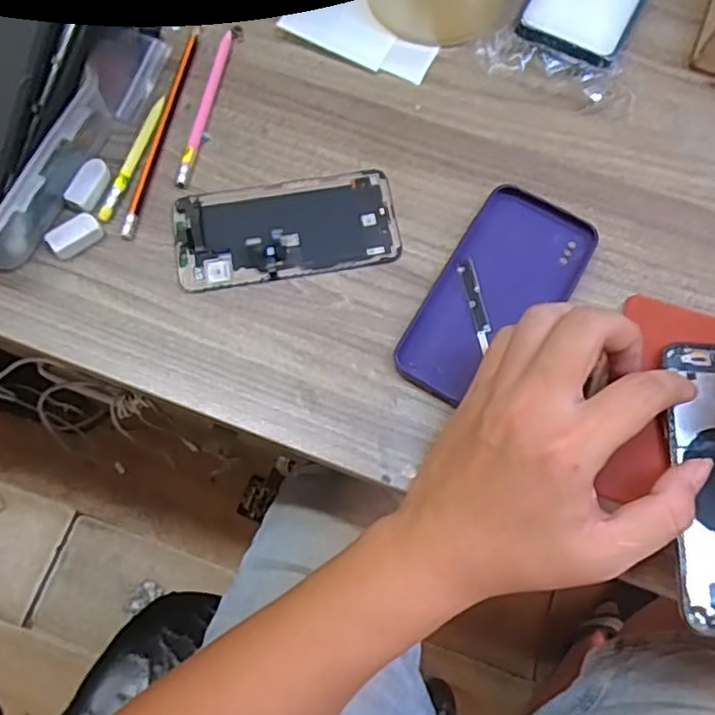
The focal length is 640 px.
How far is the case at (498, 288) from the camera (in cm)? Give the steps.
Opposite edges: (553, 205), (437, 397)
Physical size across the line of sight ≈ 13.7 cm
Size in the image = sqrt((553 - 437)^2 + (397 - 205)^2) = 224 px
Distance from the camera = focal length * physical size / size in the image = 640 * 13.7 / 224 = 39.1 cm
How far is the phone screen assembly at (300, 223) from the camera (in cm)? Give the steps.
Opposite edges: (175, 246), (396, 213)
Physical size across the line of sight ≈ 14.2 cm
Size in the image = sqrt((396 - 175)^2 + (246 - 213)^2) = 223 px
Distance from the camera = focal length * physical size / size in the image = 640 * 14.2 / 223 = 40.8 cm
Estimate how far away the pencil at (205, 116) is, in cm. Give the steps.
Opposite edges: (231, 30), (179, 187)
Physical size across the line of sight ≈ 11.3 cm
Size in the image = sqrt((231 - 179)^2 + (187 - 30)^2) = 165 px
Distance from the camera = focal length * physical size / size in the image = 640 * 11.3 / 165 = 43.8 cm
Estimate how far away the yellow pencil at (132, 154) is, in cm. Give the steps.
Opposite edges: (165, 97), (101, 222)
Physical size across the line of sight ≈ 9.3 cm
Size in the image = sqrt((165 - 101)^2 + (222 - 97)^2) = 140 px
Distance from the camera = focal length * physical size / size in the image = 640 * 9.3 / 140 = 42.5 cm
